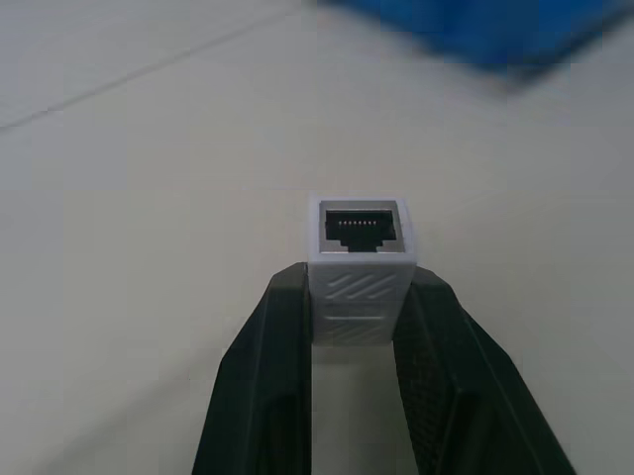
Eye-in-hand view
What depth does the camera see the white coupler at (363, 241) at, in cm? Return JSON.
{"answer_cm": 7.8}
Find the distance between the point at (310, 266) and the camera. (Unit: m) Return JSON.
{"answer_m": 0.076}
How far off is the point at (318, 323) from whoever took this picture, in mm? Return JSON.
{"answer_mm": 87}
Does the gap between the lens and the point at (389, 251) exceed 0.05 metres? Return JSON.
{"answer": true}
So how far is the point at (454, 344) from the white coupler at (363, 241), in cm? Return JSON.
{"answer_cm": 2.6}
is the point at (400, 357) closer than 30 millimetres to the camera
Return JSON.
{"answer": false}
